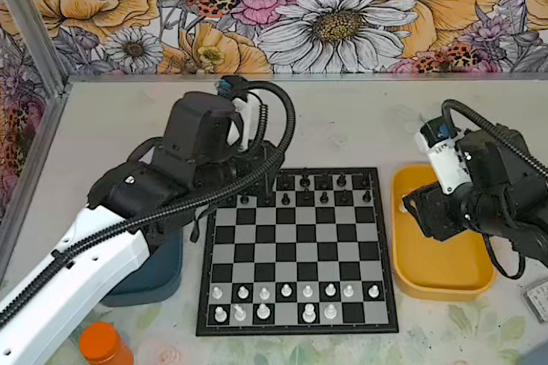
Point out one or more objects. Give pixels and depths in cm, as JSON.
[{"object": "orange pill bottle", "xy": [108, 355], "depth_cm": 76.2}]
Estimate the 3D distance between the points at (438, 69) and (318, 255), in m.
0.573
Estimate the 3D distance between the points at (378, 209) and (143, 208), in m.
0.572
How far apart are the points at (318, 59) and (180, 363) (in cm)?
69.3
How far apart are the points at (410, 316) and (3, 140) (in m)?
0.817
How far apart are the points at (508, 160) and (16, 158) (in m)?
0.951
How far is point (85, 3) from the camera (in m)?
1.125
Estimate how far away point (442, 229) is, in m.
0.691
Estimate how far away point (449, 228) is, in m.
0.694
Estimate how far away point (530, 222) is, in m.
0.547
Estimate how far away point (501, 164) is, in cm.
57.9
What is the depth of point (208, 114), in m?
0.557
